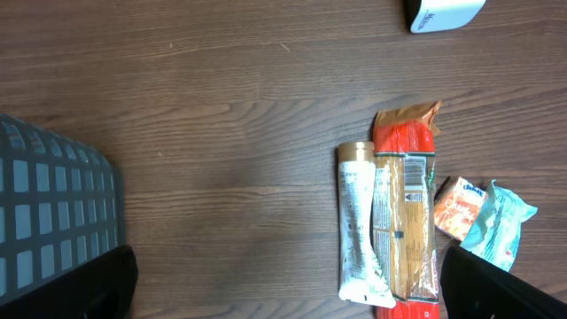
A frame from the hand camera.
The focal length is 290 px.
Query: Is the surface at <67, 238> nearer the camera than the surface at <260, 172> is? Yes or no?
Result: Yes.
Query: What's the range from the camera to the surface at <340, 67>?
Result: The camera is 429 mm from the surface at <340, 67>.
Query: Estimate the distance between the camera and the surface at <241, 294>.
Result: The surface at <241, 294> sits about 401 mm away.
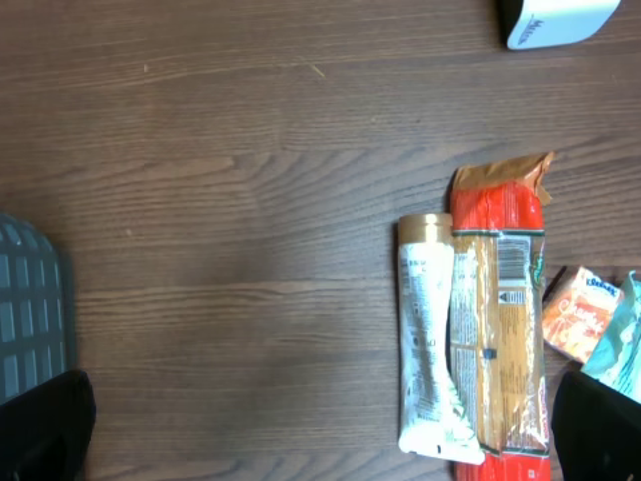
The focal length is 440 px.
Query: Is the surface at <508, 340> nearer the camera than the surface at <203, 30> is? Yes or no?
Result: Yes.
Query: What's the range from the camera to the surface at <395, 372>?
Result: The camera is 405 mm from the surface at <395, 372>.
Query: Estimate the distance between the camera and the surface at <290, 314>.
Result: The surface at <290, 314> sits about 410 mm away.
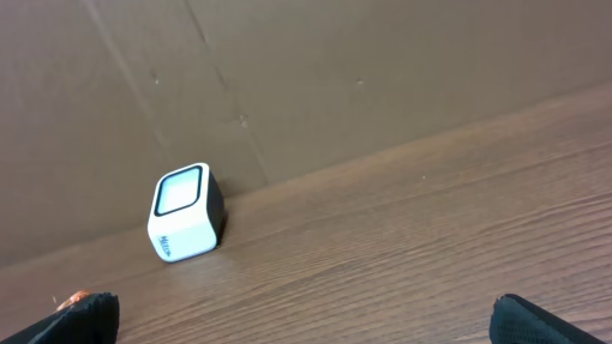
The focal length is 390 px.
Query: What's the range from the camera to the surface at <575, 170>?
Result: The camera is 416 mm from the surface at <575, 170>.
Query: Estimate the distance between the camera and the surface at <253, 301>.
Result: The surface at <253, 301> sits about 410 mm away.
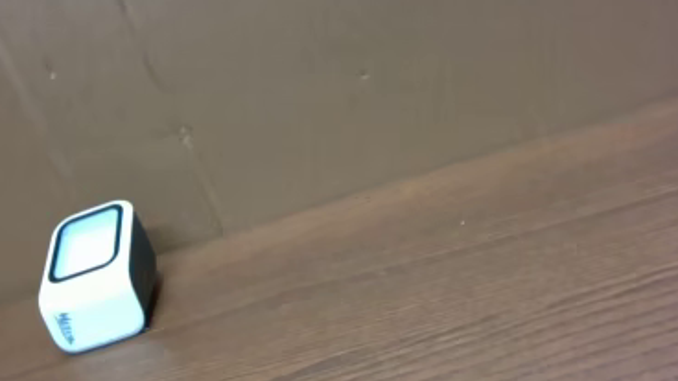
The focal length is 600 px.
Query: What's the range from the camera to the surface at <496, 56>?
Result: The camera is 602 mm from the surface at <496, 56>.
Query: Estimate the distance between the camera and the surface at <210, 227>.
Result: The surface at <210, 227> sits about 665 mm away.
